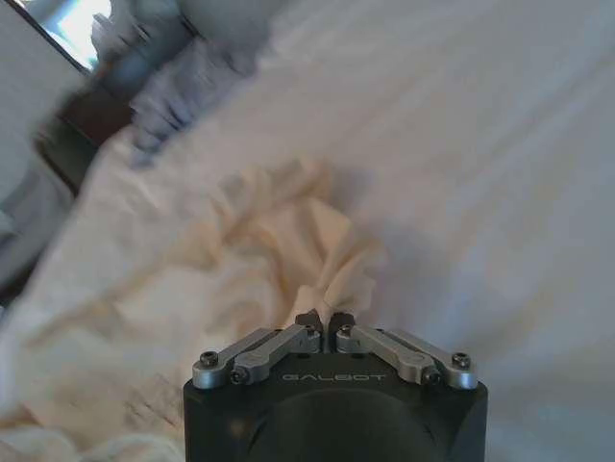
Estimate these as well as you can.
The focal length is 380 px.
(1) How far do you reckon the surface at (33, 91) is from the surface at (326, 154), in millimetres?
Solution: 3477 millimetres
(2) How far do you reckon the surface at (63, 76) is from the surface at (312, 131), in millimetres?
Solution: 3292 millimetres
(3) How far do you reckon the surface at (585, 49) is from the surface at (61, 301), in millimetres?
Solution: 792 millimetres
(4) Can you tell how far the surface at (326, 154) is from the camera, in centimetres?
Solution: 45 centimetres
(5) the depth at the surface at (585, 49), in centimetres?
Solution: 30 centimetres
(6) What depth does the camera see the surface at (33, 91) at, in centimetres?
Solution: 297 centimetres
